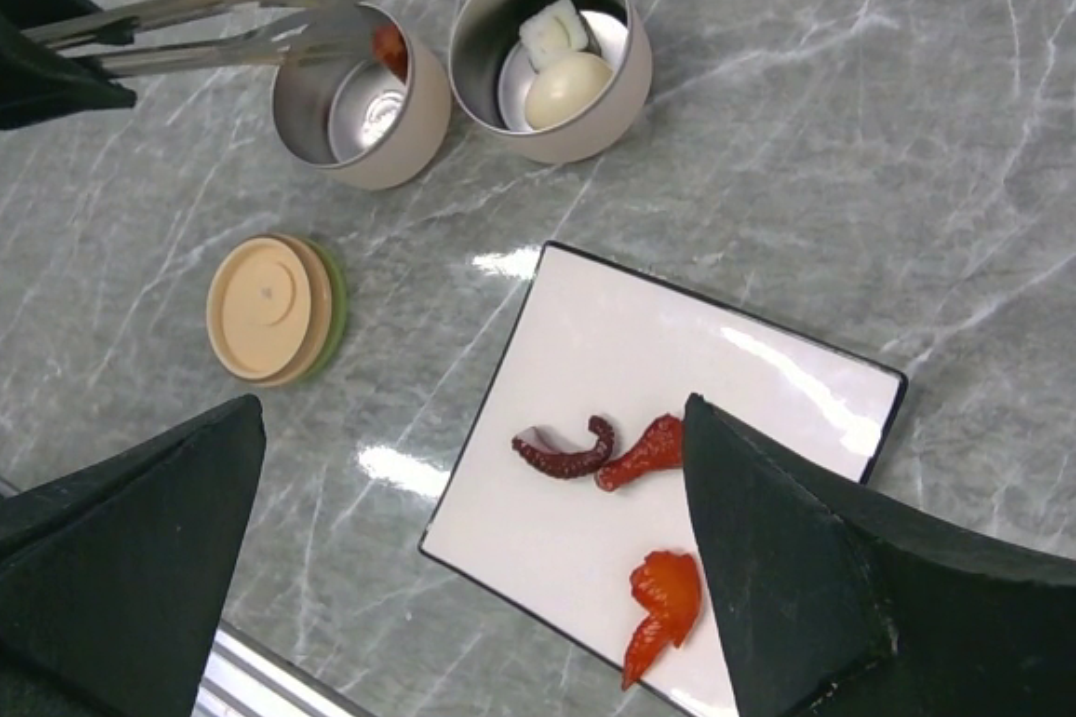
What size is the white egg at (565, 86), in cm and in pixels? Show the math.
Physical span ≈ 5.6 cm
Edges: (529, 123), (596, 56)
Span in pixels = sqrt((596 - 529)^2 + (123 - 56)^2) = 95 px
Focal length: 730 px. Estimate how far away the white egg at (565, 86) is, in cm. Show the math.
Distance = focal length * physical span / span in pixels = 730 * 5.6 / 95 = 43.0 cm
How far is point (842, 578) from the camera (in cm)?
7.9
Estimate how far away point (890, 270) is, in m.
0.394
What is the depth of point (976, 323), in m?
0.374
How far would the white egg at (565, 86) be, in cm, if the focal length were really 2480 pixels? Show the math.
Distance = focal length * physical span / span in pixels = 2480 * 5.6 / 95 = 146.2 cm
